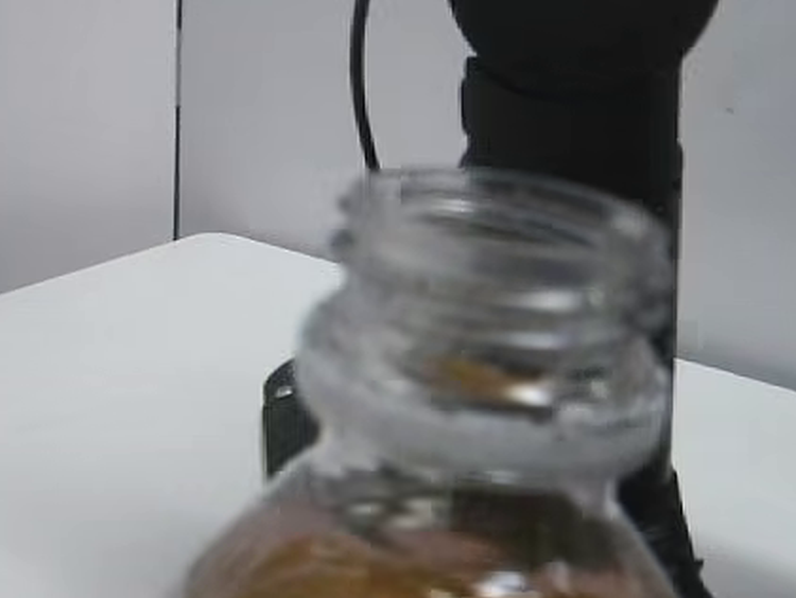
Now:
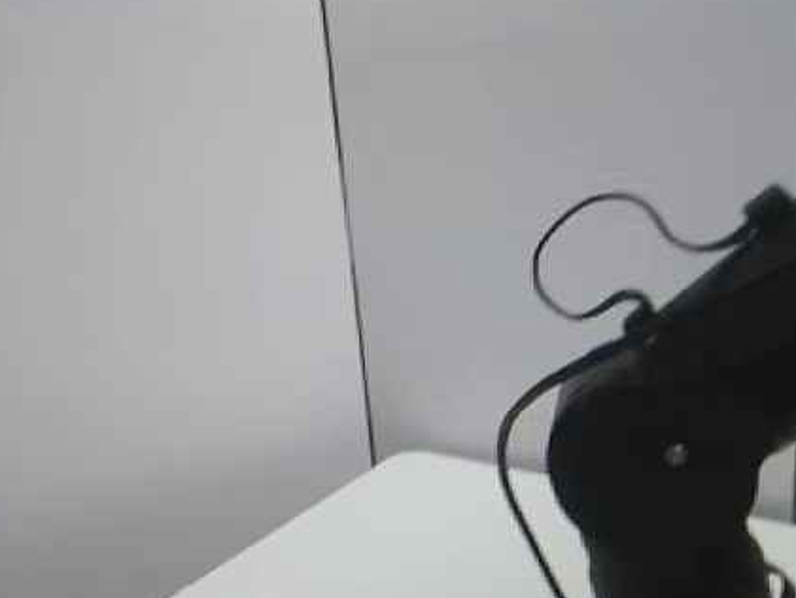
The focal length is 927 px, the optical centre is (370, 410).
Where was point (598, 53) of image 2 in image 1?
out of view
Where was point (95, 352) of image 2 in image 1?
out of view
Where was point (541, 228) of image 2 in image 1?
out of view
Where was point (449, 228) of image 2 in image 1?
out of view
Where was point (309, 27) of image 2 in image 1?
out of view
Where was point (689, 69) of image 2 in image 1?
out of view
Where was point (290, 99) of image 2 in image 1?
out of view
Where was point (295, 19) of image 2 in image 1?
out of view
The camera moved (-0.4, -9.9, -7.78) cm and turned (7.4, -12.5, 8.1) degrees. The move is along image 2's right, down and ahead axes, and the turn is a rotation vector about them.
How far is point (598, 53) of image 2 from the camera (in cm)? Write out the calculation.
In image 1: out of view, so can't triangulate
Estimated depth ~ 72.8 cm
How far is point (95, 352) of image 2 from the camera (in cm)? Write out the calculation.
In image 1: out of view, so can't triangulate
Estimated depth ~ 71.5 cm
